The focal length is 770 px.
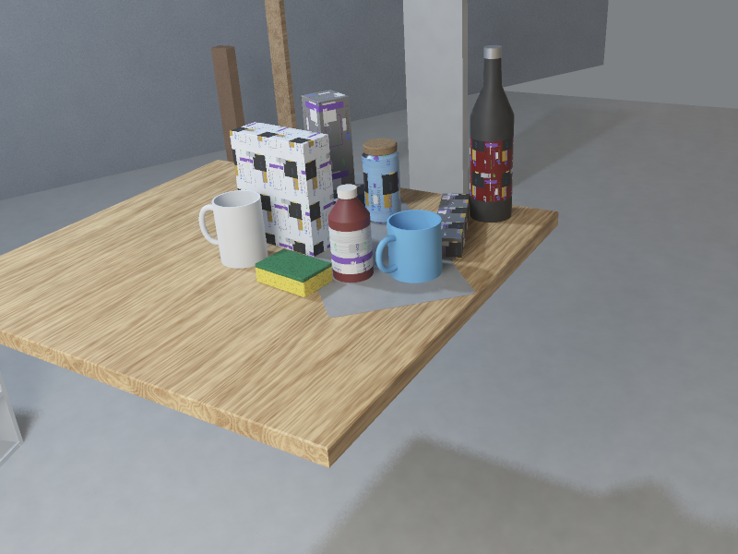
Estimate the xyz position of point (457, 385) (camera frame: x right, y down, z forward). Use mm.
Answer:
(283, 349, 2472)

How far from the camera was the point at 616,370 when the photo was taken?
2493mm

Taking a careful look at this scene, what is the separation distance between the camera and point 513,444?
2.196 metres

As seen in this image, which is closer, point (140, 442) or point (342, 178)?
point (342, 178)

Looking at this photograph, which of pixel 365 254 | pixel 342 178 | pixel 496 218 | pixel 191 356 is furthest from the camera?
pixel 342 178

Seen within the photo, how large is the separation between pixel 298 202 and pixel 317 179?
0.165ft

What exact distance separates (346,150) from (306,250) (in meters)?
0.296

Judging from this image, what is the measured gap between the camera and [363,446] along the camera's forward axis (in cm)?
222.8

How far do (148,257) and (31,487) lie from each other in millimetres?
1174

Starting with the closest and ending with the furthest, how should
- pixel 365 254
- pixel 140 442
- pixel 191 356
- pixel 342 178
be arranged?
pixel 191 356 < pixel 365 254 < pixel 342 178 < pixel 140 442

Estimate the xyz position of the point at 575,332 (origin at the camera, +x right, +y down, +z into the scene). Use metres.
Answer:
(0.729, 0.197, 2.716)

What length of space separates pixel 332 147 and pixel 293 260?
0.360m

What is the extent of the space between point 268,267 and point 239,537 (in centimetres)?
101.8

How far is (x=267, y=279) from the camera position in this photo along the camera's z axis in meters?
1.200

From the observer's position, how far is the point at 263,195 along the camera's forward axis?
131.2 cm

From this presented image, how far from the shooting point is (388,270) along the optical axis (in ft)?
3.860

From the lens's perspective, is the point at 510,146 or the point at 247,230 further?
the point at 510,146

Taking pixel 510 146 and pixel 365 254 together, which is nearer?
pixel 365 254

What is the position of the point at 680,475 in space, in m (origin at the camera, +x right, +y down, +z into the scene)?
(0.829, 0.527, 2.046)

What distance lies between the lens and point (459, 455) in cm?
216.7

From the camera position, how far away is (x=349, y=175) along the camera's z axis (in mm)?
1528

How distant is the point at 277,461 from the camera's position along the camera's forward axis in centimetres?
219.2

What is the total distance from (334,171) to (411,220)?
333 mm
